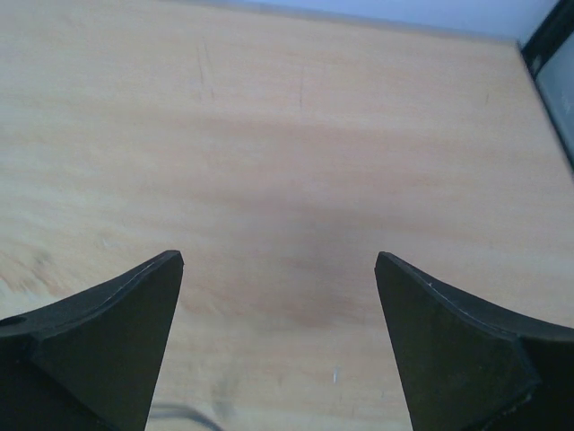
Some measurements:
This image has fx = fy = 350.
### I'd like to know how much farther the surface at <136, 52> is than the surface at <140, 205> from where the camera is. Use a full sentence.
The camera's distance to the surface at <136, 52> is greater than its distance to the surface at <140, 205> by 0.091 metres.

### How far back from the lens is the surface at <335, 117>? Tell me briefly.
The surface at <335, 117> is at a depth of 0.344 metres.

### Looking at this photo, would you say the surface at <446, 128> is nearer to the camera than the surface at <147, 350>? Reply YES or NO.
NO

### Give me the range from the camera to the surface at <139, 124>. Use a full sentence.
Looking through the camera, the surface at <139, 124> is about 0.320 metres away.

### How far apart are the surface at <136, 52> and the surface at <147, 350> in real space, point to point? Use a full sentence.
In the real scene, the surface at <136, 52> and the surface at <147, 350> are separated by 0.349 metres, point to point.

